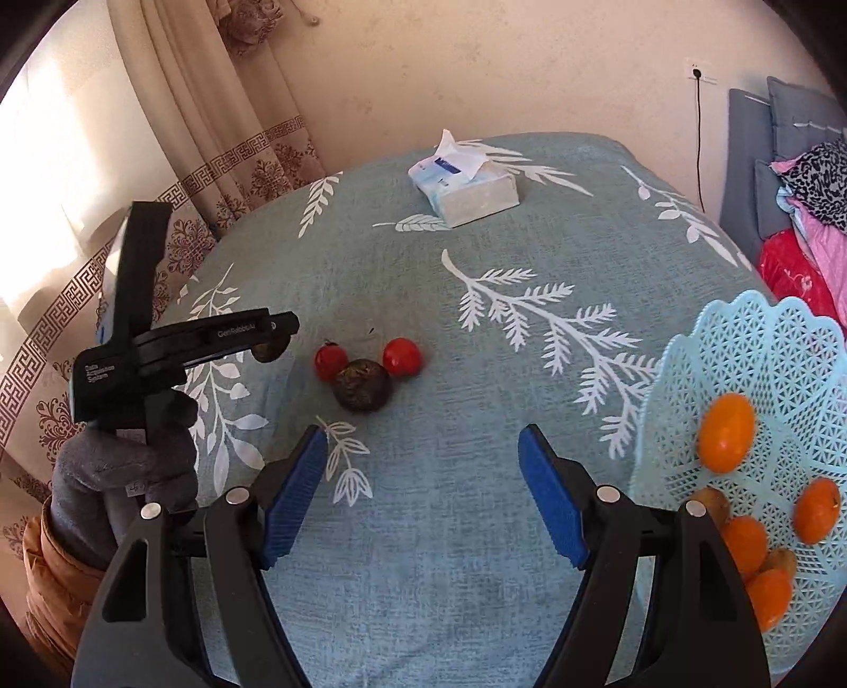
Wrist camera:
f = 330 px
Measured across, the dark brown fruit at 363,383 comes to 3.8 cm.
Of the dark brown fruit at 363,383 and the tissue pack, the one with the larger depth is the tissue pack.
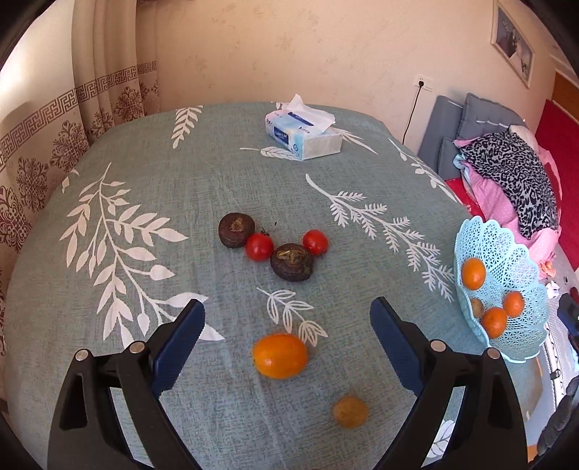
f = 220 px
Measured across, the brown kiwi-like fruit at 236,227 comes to 3.8 cm.
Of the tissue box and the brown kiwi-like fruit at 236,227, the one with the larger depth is the tissue box.
